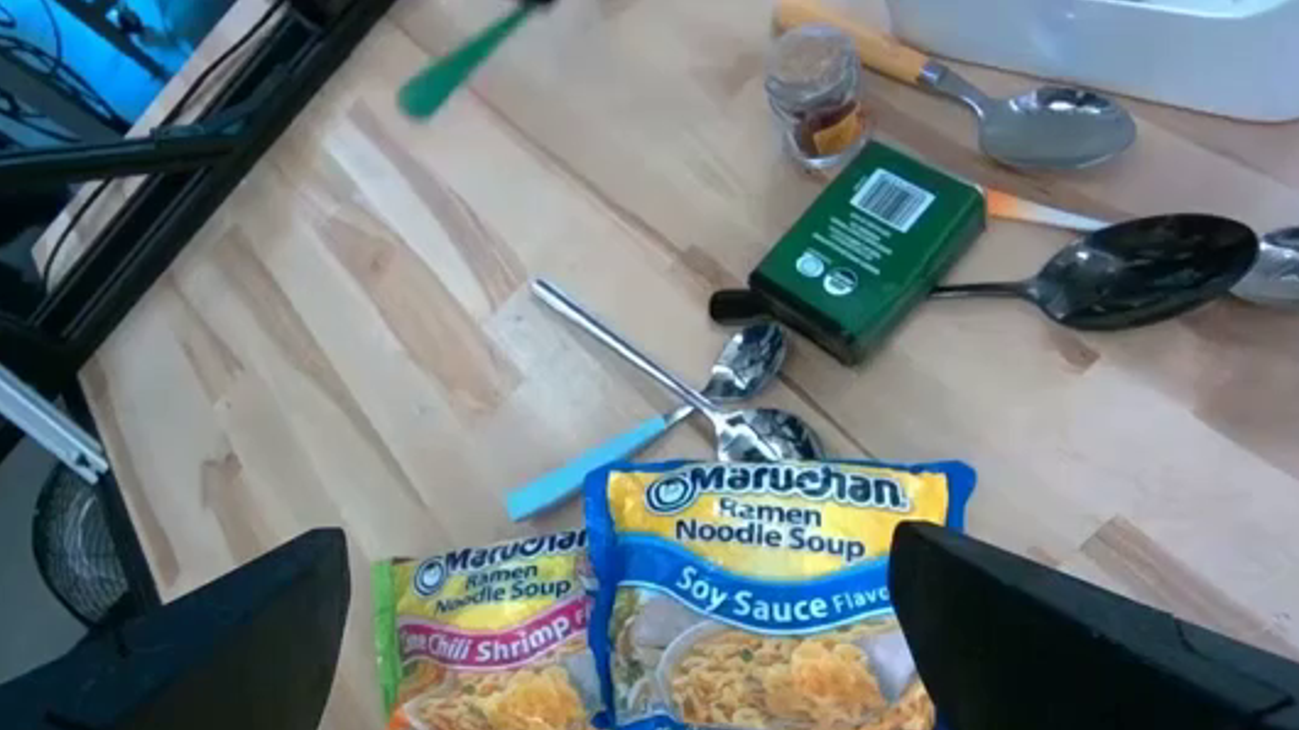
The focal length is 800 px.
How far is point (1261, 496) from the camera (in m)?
0.271
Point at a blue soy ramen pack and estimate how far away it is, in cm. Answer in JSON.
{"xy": [743, 630], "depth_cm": 28.9}
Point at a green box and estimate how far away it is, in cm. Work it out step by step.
Location: (890, 226)
Edges: (796, 329), (937, 172)
Apparent size = sqrt((937 - 796)^2 + (329 - 172)^2) = 211 px
True size ≈ 8.4 cm
Depth = focal length * true size / apparent size = 800 * 8.4 / 211 = 31.8 cm
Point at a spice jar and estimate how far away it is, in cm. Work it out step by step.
Location: (814, 62)
Edges: (772, 102), (857, 91)
Apparent size = sqrt((857 - 772)^2 + (102 - 91)^2) = 86 px
True size ≈ 3.6 cm
Depth = focal length * true size / apparent size = 800 * 3.6 / 86 = 33.5 cm
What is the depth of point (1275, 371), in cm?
27.9
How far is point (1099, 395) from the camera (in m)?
0.302
